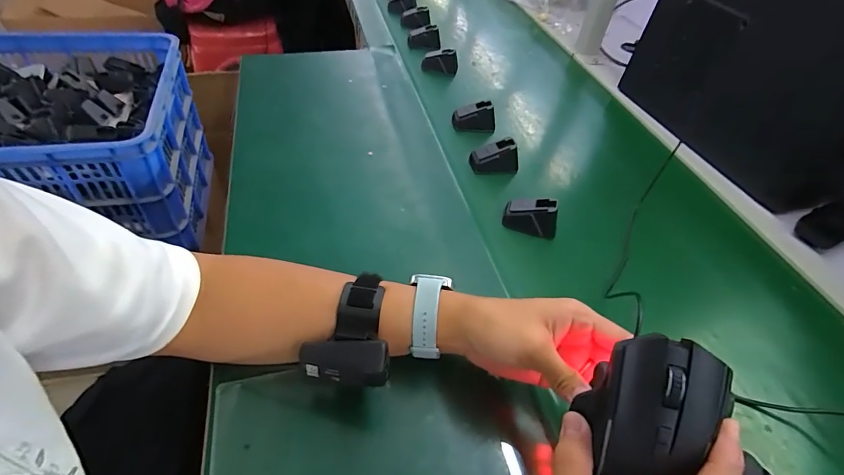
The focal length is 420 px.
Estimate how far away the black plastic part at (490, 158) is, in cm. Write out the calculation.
Edges: (469, 156), (518, 156)
True size: about 7.1 cm
Apparent size = 518 - 469 = 49 px
Depth = focal length * true size / apparent size = 420 * 7.1 / 49 = 60.9 cm
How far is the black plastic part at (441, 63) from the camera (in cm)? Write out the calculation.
Edges: (420, 64), (457, 64)
True size: about 7.2 cm
Apparent size = 457 - 420 = 37 px
Depth = focal length * true size / apparent size = 420 * 7.2 / 37 = 81.7 cm
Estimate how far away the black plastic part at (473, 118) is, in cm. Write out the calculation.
Edges: (451, 116), (494, 116)
True size: about 7.0 cm
Apparent size = 494 - 451 = 43 px
Depth = focal length * true size / apparent size = 420 * 7.0 / 43 = 68.4 cm
